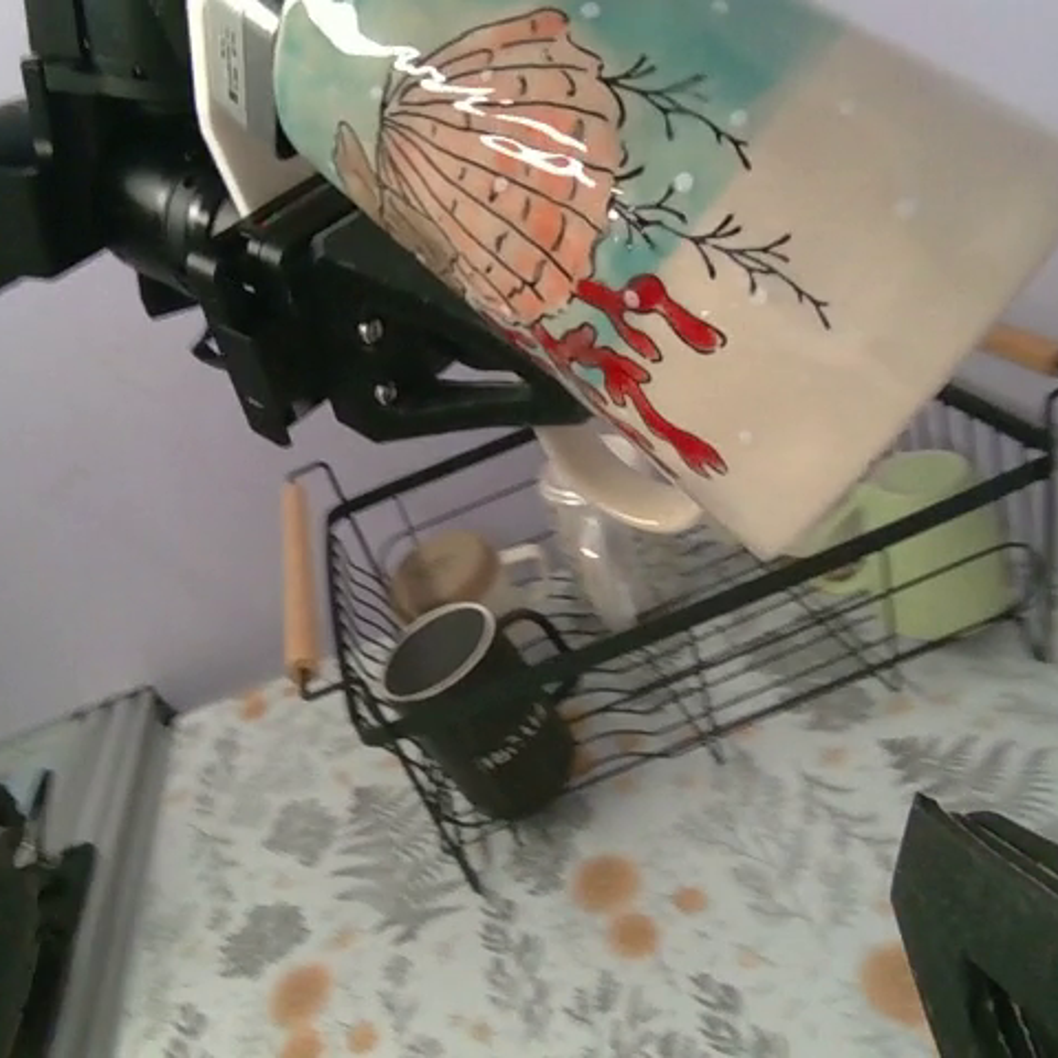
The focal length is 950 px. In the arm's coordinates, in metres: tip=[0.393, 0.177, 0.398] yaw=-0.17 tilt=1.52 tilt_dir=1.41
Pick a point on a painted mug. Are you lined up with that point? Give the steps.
Painted mug: at (743, 214)
Spot straight below the gripper: below the image
Error right in the image ≈ 0.052 m
Error up in the image ≈ 0.088 m
Image right, in the arm's axes = (cos(yaw), sin(yaw)) = (cos(-0.17), sin(-0.17)) = (0.986, -0.169)
Image up, in the arm's axes = (-sin(yaw), cos(yaw)) = (0.169, 0.986)
Move = error right · image right + error up · image up = 0.052 · (0.986, -0.169) + 0.088 · (0.169, 0.986) = (0.066, 0.078) m
Target = tip + move = (0.393, 0.177) + (0.066, 0.078) = (0.459, 0.255) m
Length of the move = √(0.066² + 0.078²) = 0.102 m
Lined up (within 0.02 m)? 0.102 ≥ 0.02, so no
